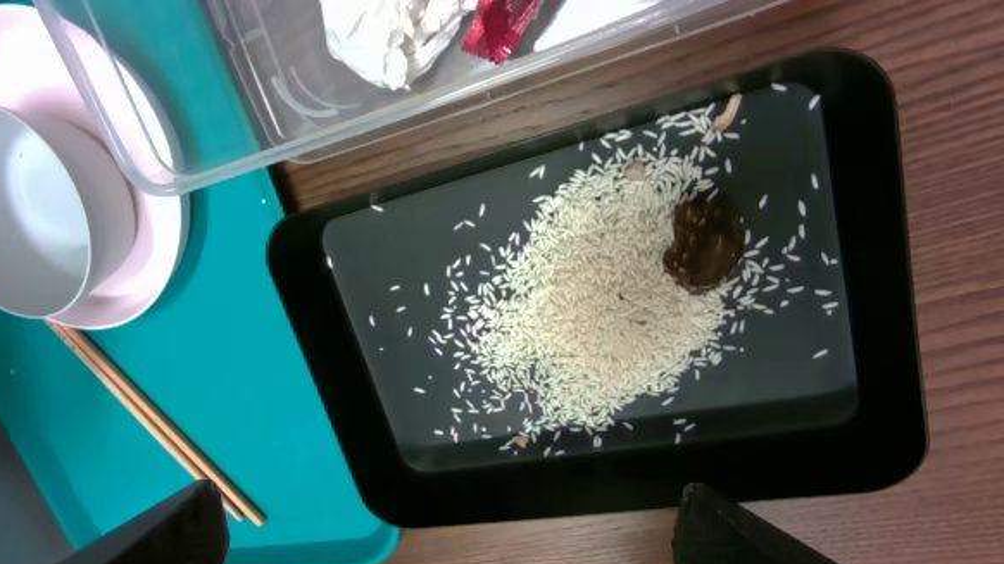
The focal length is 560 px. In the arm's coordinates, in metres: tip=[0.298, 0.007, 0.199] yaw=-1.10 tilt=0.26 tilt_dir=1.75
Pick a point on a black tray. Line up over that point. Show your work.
Black tray: at (809, 430)
Where the gripper would land: (550, 240)
Offset right in the image: about 0.136 m
Offset up in the image: about -0.088 m
Image right, in the arm's axes = (cos(yaw), sin(yaw)) = (cos(-1.10), sin(-1.10)) = (0.454, -0.891)
Image up, in the arm's axes = (-sin(yaw), cos(yaw)) = (0.891, 0.454)
Move = offset right * image right + offset up * image up = 0.136 * (0.454, -0.891) + (-0.088) * (0.891, 0.454) = (-0.017, -0.161) m
Target = tip + move = (0.298, 0.007) + (-0.017, -0.161) = (0.281, -0.154) m
Length of the move = sqrt((-0.017)^2 + (-0.161)^2) = 0.162 m
Lined up before moving (within 0.02 m)? 0.162 >= 0.02, so no
